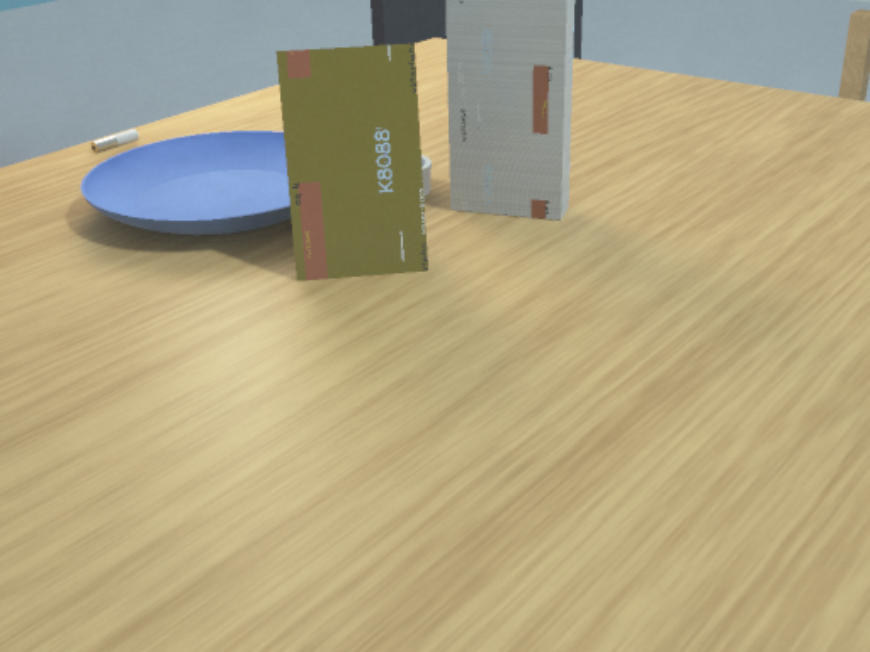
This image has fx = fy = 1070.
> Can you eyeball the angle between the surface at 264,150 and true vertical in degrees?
55
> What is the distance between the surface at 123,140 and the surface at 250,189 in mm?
184
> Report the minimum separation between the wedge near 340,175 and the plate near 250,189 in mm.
29
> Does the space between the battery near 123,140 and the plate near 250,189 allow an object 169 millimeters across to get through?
no
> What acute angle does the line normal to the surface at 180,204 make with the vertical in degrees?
0
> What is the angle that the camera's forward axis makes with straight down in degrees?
63
